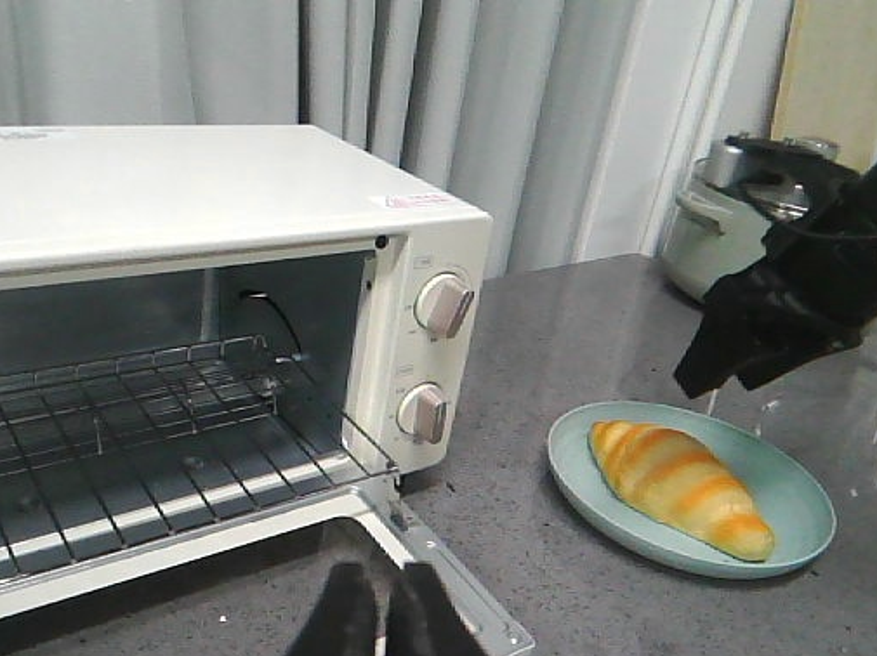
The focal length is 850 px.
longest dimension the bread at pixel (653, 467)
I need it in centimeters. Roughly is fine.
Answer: 13 centimetres
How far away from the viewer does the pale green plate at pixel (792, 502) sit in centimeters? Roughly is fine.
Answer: 64 centimetres
